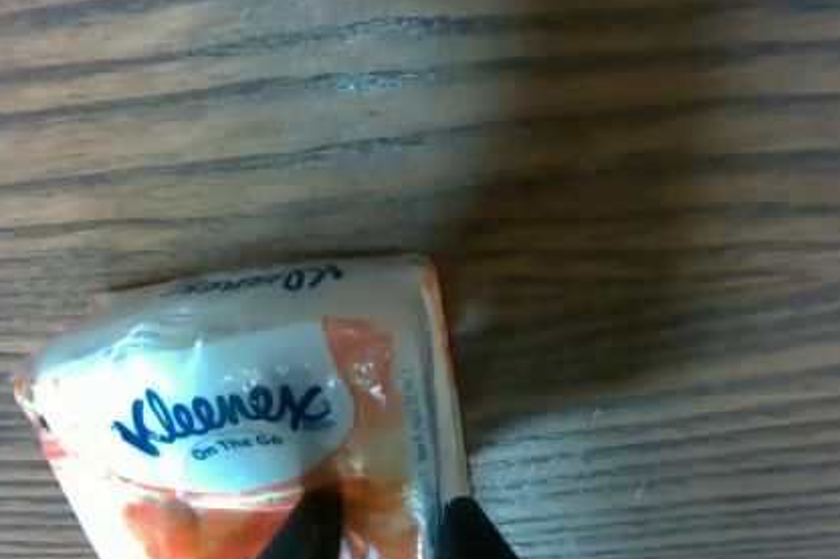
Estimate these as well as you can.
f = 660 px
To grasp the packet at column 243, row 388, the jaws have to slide left.
